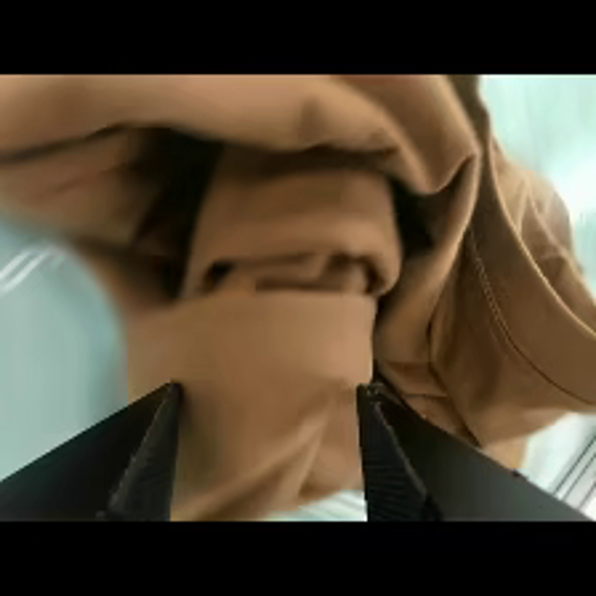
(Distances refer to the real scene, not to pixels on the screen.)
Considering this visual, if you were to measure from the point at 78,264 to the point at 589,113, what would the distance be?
0.40 meters

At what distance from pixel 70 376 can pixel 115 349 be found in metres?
0.02

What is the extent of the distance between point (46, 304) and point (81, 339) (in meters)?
0.02

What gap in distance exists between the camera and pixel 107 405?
0.744 feet

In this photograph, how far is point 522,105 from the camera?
0.40 metres

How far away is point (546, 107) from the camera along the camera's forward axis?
41.9 cm

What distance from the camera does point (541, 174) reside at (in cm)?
41.2

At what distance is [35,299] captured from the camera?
0.21m

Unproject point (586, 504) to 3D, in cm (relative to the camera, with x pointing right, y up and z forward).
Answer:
(23.5, -14.9, 48.7)

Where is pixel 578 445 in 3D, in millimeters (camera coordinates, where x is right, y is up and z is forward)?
(224, -102, 475)

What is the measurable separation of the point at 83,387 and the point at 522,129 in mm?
316

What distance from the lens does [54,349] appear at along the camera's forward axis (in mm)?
214

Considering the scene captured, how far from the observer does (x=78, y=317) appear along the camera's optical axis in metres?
0.22

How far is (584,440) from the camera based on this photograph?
0.48 meters

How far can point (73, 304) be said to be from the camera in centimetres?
21.8

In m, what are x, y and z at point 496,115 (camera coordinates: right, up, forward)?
(0.129, 0.114, 0.376)

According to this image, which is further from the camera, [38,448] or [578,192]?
[578,192]

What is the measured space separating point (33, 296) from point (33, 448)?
50 mm

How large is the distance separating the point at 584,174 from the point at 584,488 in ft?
0.77
